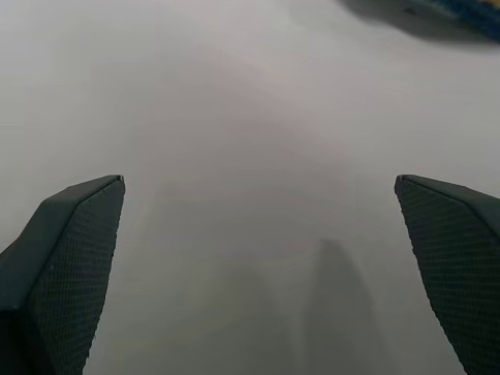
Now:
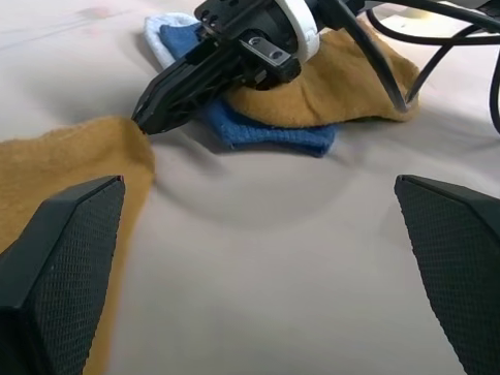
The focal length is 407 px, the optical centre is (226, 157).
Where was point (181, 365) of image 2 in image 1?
[323, 214]
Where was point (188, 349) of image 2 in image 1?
[333, 201]
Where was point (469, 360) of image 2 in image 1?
on the gripper
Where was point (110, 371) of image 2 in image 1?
[245, 202]
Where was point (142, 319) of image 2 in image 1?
[283, 164]
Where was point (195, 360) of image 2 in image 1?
[341, 213]
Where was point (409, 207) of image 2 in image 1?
on the gripper
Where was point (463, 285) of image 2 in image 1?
on the gripper
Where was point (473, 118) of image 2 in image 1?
out of view
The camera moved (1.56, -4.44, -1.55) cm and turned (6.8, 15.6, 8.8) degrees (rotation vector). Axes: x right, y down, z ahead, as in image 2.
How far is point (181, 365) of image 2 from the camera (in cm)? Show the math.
Match in image 1: (323, 214)
Lens distortion: small
Corrected for the turn = (323, 214) rotated by (-6.8, -15.6, -8.8) degrees = (223, 255)
Disparity in y = 255 − 365 = -110 px
Pixels from centre = 255 − 157 = 98 px
Depth = (focal length × move down − pixels from centre × move ahead) / disparity = (407 × (-4.44) − 98 × (-1.55)) / (-110) = (-1807.08 − (-151.9)) / (-110) = -1655.18 / (-110) = 15.0 cm
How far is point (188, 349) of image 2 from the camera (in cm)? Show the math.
Match in image 1: (333, 201)
Lens distortion: small
Corrected for the turn = (333, 201) rotated by (-6.8, -15.6, -8.8) degrees = (230, 240)
Disparity in y = 240 − 349 = -109 px
Pixels from centre = 240 − 157 = 83 px
Depth = (focal length × move down − pixels from centre × move ahead) / disparity = (407 × (-4.44) − 83 × (-1.55)) / (-109) = (-1807.08 − (-128.65)) / (-109) = -1678.43 / (-109) = 15.4 cm
